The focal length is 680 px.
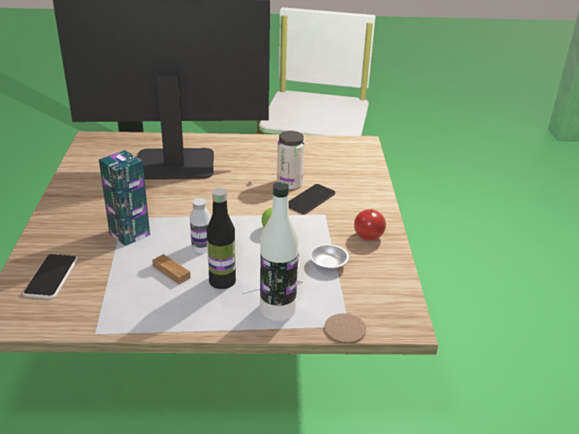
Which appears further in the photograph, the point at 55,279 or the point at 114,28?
the point at 114,28

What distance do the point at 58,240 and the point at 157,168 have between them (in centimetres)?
39.0

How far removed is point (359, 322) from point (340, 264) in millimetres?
197

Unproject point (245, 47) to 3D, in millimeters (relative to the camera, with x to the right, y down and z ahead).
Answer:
(-114, -443, 1766)

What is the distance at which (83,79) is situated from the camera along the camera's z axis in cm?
178.0

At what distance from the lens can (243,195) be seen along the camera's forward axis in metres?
1.811

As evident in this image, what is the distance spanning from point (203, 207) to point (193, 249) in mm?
115

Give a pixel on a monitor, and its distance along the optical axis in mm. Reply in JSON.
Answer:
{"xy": [166, 68], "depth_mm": 1782}

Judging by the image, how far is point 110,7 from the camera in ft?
5.527

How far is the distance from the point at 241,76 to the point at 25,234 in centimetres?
68.0

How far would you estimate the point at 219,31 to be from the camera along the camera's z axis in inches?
68.42

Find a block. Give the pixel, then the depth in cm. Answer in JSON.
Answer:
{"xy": [171, 268], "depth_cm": 150.3}

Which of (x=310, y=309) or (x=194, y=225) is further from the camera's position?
(x=194, y=225)

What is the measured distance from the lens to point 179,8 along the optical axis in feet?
5.573

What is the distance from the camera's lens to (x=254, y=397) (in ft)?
7.320

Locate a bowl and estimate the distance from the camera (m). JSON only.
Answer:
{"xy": [328, 257], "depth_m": 1.583}

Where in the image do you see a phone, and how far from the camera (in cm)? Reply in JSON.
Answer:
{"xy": [310, 198], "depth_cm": 179.2}

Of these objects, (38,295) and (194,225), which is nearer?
(38,295)

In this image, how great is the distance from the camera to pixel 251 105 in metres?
1.857

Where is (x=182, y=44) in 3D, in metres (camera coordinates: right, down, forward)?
(-0.277, -0.444, 1.750)

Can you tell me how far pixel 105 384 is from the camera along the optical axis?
2258 mm
